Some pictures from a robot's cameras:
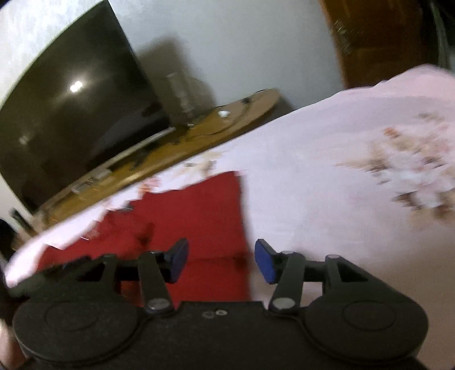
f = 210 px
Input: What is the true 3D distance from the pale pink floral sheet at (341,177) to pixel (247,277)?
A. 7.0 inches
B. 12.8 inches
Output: A
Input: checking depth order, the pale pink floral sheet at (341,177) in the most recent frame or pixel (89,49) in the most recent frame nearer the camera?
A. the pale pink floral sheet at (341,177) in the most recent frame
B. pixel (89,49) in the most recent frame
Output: A
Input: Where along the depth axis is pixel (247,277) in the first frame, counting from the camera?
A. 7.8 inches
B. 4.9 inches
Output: A
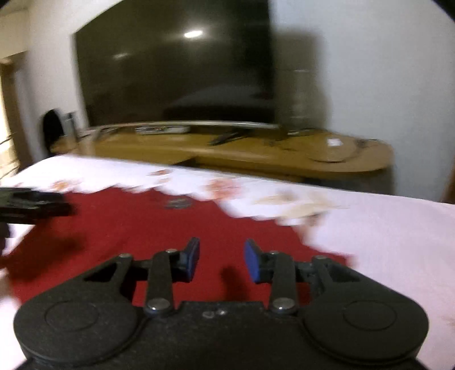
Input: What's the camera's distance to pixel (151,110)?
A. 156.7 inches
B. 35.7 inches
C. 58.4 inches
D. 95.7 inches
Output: B
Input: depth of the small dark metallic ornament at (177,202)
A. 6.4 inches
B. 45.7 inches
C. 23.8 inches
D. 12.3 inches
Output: D
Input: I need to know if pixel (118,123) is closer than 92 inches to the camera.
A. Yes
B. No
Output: A
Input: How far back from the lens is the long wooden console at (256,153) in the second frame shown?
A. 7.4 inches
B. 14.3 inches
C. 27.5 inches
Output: C
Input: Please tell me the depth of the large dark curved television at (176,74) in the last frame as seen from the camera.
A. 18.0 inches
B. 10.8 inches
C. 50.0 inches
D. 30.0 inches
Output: D
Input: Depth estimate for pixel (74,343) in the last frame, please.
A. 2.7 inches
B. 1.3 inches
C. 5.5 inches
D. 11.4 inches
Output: B
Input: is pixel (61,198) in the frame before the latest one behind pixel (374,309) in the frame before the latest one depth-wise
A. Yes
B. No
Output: A
